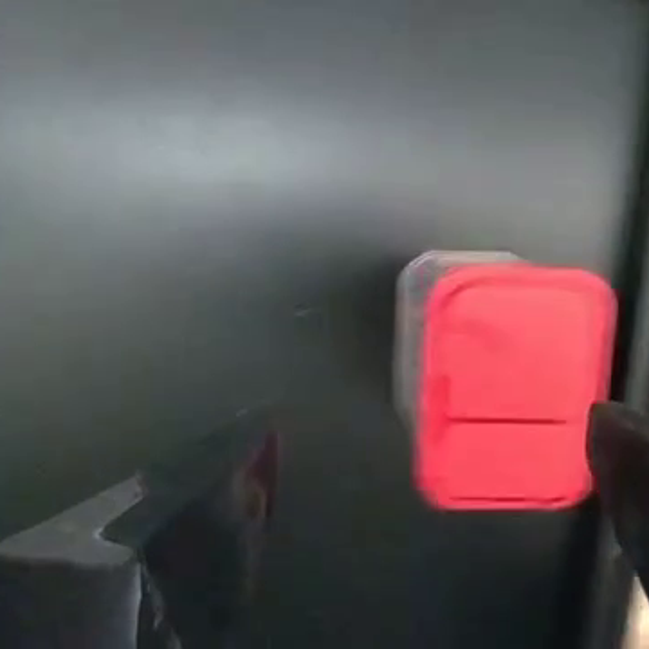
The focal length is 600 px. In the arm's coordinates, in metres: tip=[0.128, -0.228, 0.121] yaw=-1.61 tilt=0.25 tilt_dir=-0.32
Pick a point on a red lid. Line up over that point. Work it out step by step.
Red lid: at (482, 404)
Spot straight below the gripper: (391, 339)
Error right in the image ~ 0.015 m
Error up in the image ~ -0.004 m
Image right, in the arm's axes = (cos(yaw), sin(yaw)) = (cos(-1.61), sin(-1.61)) = (-0.039, -0.999)
Image up, in the arm's axes = (-sin(yaw), cos(yaw)) = (0.999, -0.039)
Move = error right * image right + error up * image up = 0.015 * (-0.039, -0.999) + (-0.004) * (0.999, -0.039) = (-0.005, -0.015) m
New position = tip + move = (0.128, -0.228) + (-0.005, -0.015) = (0.123, -0.243) m
Length of the move = sqrt((-0.005)**2 + (-0.015)**2) = 0.016 m
Already lined up (within 0.02 m)? 0.016 < 0.02, so yes
